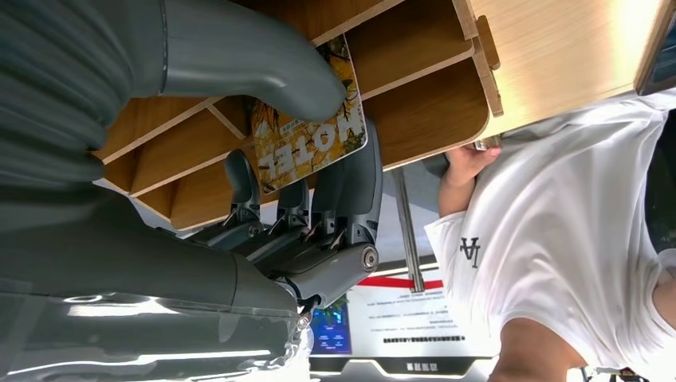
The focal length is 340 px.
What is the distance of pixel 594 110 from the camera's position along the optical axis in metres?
0.601

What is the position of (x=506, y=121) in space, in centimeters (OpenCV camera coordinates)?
(18.7, -8.2, 37.6)

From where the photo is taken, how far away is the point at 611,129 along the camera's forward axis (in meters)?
0.607

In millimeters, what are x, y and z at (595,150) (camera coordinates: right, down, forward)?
(458, -79, 602)

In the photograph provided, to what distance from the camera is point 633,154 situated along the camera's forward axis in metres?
0.595

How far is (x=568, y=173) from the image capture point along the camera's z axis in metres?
0.607

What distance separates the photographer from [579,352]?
0.546m

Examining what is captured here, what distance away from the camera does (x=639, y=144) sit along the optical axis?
1.972 ft

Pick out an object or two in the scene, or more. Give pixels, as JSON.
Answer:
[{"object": "yellow card", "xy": [306, 147]}]

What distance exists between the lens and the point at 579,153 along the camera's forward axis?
0.607 meters

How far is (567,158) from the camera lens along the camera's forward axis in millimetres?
610
